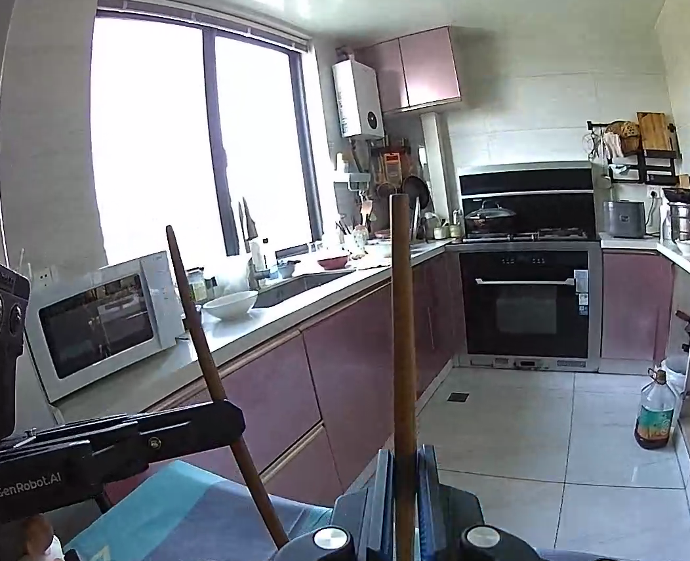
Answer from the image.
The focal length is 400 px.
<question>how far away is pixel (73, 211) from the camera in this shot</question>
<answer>~111.6 cm.</answer>
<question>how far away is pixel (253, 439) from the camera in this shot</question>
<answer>~98.9 cm.</answer>
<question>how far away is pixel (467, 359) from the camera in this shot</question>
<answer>~244.2 cm.</answer>
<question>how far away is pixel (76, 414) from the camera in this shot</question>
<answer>~66.1 cm.</answer>
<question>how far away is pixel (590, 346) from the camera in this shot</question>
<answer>~200.0 cm.</answer>
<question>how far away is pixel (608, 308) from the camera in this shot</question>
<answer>~190.4 cm.</answer>
